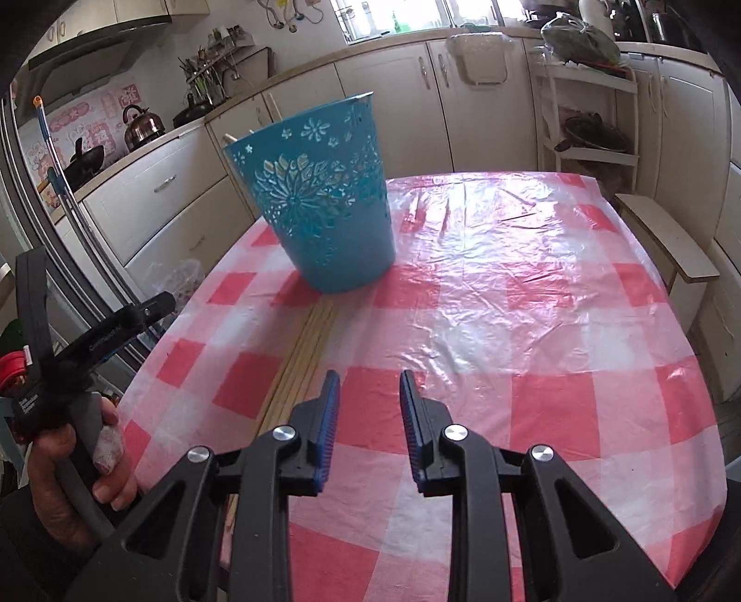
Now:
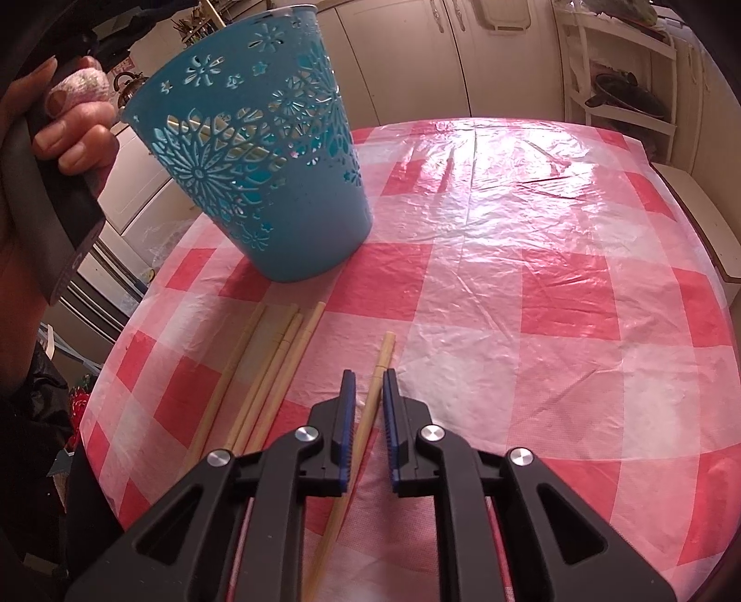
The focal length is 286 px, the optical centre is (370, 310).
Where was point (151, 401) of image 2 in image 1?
[207, 390]
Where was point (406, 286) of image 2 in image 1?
[429, 289]
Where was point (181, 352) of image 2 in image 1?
[238, 349]
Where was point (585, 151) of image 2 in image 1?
[547, 193]
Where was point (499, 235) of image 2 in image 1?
[487, 255]
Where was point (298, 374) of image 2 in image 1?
[359, 348]
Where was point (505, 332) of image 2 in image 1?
[498, 309]
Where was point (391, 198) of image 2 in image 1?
[408, 235]
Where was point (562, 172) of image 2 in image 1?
[529, 211]
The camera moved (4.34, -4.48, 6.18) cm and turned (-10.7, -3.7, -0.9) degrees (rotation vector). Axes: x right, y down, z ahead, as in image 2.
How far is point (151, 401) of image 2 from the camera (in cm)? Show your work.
Match in image 1: (207, 390)
Lens distortion: too large to triangulate
Depth: about 16.5 cm
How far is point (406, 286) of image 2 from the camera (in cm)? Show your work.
Match in image 1: (429, 289)
Lens distortion: small
Corrected for the turn = (429, 289) rotated by (10.7, 3.7, 0.9) degrees = (452, 234)
Parallax in y = 234 - 286 = -52 px
Pixels from centre = 234 - 310 = -76 px
Depth = (focal length * move down - pixels from centre * move ahead) / parallax = (286 * (-4.48) - (-76) * 6.18) / (-52) = (-1281.28 - (-469.68)) / (-52) = -811.6 / (-52) = 15.6 cm
